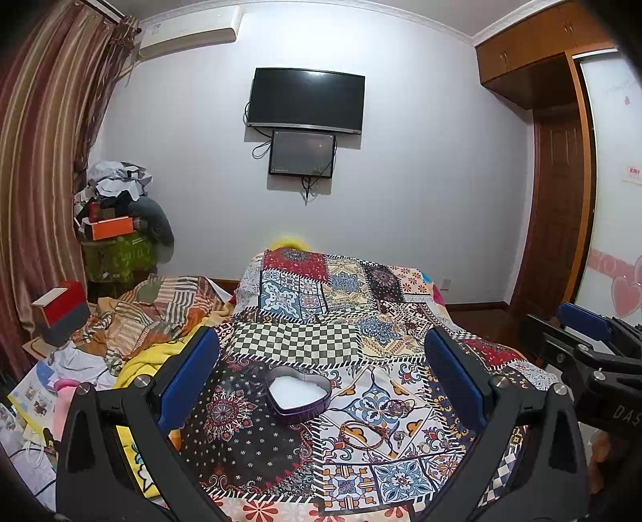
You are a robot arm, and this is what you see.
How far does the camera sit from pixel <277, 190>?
153.0 cm.
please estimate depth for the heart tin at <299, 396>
31.7 cm.
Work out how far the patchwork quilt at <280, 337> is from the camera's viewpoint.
46.2 cm.
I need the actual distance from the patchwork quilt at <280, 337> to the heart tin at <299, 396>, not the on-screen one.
15.9 cm.
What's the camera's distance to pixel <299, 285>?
80.7 cm.
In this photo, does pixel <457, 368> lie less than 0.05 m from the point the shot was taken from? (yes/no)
No.
